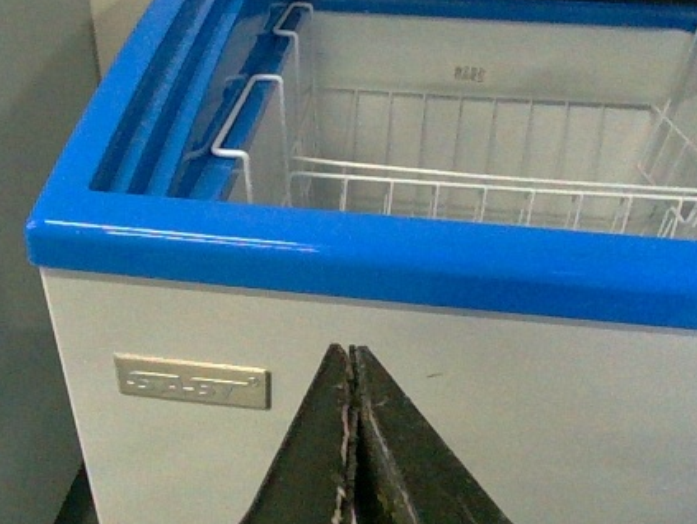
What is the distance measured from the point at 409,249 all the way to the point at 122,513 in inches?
8.72

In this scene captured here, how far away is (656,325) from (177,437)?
21.2cm

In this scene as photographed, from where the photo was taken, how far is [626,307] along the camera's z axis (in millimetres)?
251

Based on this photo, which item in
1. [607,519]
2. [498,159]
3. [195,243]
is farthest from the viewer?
[498,159]

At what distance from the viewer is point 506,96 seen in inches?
29.08

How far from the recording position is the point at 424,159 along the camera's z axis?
0.787m

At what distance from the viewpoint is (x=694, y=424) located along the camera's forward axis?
0.941 ft

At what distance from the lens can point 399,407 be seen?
8.5cm

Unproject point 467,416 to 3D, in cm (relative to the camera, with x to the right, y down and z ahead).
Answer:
(5.0, 6.5, 28.9)

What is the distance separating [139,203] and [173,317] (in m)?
0.050

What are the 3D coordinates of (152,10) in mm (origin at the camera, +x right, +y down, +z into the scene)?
(-116, -149, 374)

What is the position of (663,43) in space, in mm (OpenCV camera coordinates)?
(324, -226, 698)

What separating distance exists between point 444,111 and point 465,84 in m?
0.037

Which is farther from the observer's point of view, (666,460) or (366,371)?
(666,460)

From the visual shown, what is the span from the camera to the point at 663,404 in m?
0.281

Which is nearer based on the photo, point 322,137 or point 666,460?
point 666,460

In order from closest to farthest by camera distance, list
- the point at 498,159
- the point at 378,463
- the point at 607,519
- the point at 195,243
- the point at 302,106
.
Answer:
the point at 378,463
the point at 195,243
the point at 607,519
the point at 302,106
the point at 498,159

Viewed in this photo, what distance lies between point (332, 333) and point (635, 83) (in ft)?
1.948

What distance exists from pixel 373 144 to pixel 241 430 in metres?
0.526

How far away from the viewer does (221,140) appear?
0.372 m

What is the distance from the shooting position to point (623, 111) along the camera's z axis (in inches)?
29.23

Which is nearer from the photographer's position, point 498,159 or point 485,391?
point 485,391

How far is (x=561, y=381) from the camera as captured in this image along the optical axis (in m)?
0.276
